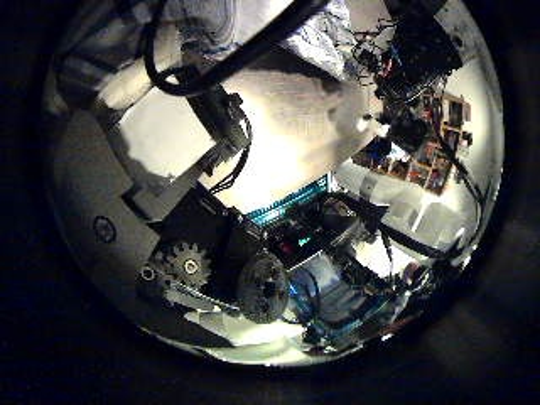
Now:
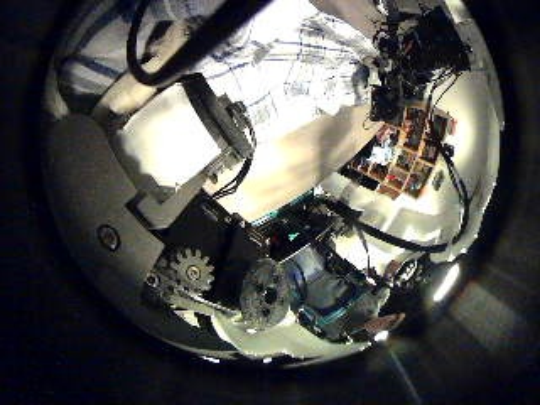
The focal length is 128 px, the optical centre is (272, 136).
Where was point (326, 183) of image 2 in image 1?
[341, 175]
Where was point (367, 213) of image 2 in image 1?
[394, 208]
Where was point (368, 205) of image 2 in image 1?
[395, 196]
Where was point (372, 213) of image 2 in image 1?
[400, 206]
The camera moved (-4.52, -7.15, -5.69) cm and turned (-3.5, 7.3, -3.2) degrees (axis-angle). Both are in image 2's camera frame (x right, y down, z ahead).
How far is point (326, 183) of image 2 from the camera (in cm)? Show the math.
In image 1: (341, 175)
Lens distortion: too large to triangulate
Estimated depth ≈ 49.1 cm
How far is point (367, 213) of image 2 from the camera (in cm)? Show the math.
In image 1: (394, 208)
Lens distortion: too large to triangulate
Estimated depth ≈ 33.1 cm
